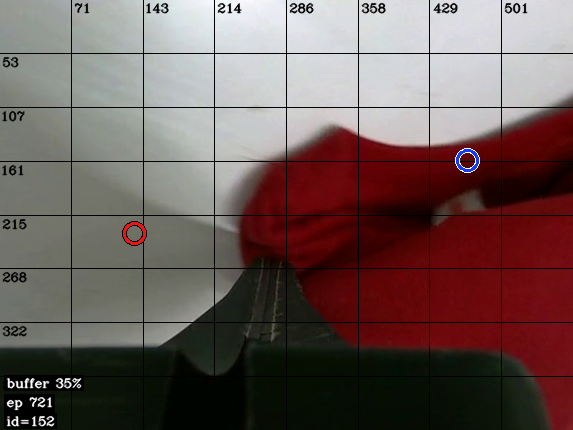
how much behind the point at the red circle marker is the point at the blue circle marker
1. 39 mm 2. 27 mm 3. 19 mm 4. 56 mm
1.
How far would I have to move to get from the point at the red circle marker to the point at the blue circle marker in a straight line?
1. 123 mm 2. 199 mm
1.
